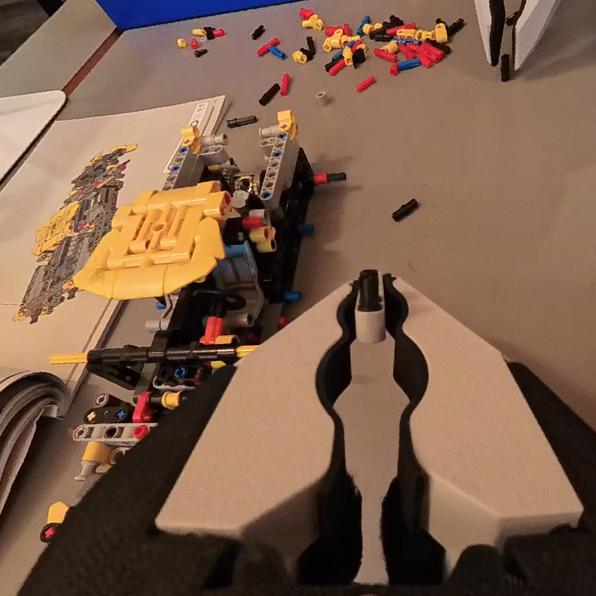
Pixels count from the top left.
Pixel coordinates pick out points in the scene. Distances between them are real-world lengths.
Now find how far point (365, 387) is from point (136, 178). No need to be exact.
around 264 millimetres
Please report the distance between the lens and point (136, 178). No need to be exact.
around 369 millimetres
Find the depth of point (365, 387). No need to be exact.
around 197 millimetres
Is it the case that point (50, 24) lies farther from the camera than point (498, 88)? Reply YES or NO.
YES
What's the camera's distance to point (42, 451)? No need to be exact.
around 254 millimetres
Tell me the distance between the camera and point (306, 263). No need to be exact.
around 254 millimetres
